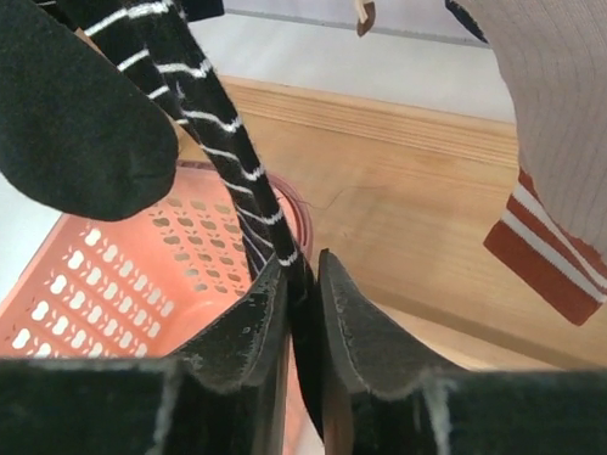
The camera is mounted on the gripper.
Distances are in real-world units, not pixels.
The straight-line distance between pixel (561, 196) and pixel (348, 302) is 15 centimeters.
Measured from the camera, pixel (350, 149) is 59 centimeters away.
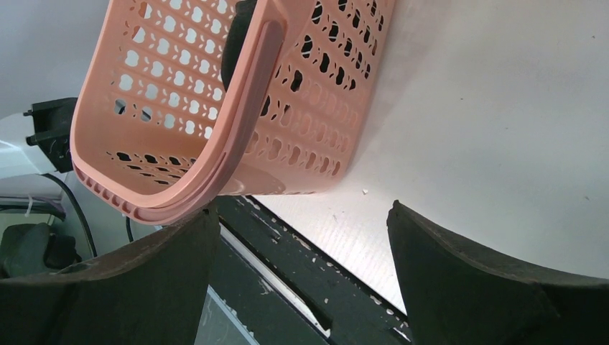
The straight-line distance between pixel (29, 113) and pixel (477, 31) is 48 centimeters.
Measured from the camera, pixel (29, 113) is 36 centimeters away.
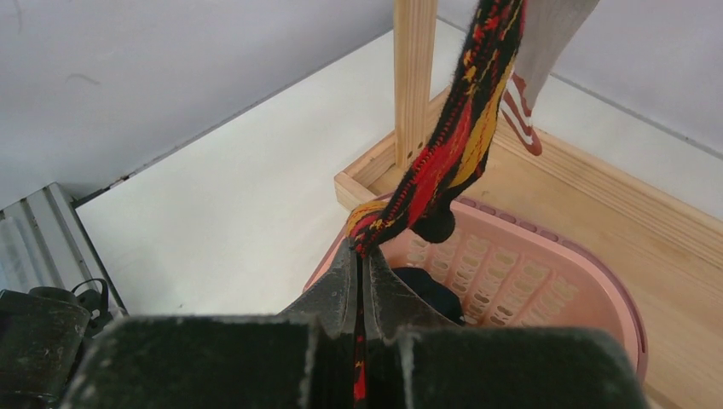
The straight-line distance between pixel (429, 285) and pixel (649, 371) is 25 centimeters.
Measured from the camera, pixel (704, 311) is 38 centimeters away.
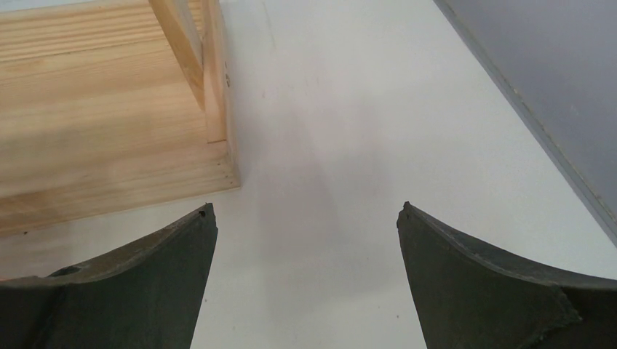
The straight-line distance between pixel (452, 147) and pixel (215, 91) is 22 centimeters.
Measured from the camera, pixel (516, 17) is 35 centimeters away.
